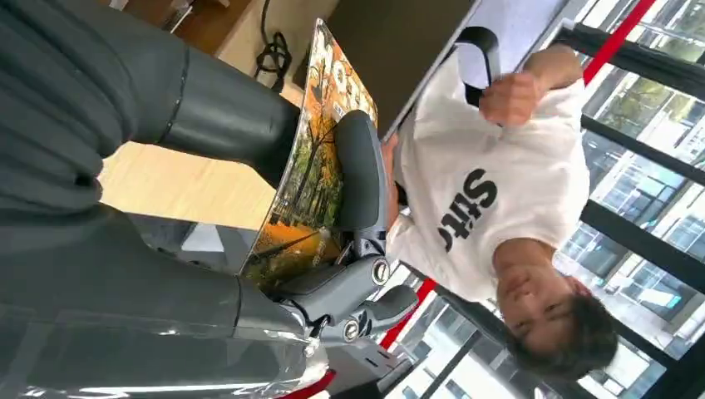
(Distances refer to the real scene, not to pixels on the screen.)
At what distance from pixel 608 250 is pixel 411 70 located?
335.6 cm

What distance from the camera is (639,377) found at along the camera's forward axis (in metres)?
2.703

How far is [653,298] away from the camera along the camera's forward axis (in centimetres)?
271.0

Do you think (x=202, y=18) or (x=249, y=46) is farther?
(x=249, y=46)

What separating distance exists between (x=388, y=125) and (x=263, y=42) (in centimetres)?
22.5

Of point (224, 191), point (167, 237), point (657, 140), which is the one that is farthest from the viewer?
point (657, 140)

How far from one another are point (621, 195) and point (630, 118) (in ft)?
2.063

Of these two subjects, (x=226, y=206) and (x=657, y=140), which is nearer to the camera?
(x=226, y=206)

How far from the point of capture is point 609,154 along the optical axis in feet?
9.663

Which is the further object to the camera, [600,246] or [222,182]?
[600,246]

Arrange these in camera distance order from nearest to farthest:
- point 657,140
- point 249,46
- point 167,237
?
point 249,46 → point 167,237 → point 657,140

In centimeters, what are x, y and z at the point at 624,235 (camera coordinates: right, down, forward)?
(210.1, 26.2, 275.8)

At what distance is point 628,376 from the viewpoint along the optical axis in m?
2.739

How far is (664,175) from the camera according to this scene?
108.01 inches

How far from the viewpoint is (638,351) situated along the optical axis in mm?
2712

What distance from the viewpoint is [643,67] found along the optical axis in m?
2.796

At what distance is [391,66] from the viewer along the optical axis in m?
0.290

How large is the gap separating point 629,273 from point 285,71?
3355 mm

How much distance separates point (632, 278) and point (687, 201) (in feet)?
2.278

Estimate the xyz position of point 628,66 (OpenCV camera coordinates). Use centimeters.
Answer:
(221.2, -108.6, 285.9)

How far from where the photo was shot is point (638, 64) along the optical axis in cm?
281.5

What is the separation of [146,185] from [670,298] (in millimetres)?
3513

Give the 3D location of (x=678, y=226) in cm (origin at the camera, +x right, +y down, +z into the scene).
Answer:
(243.7, 18.5, 266.7)
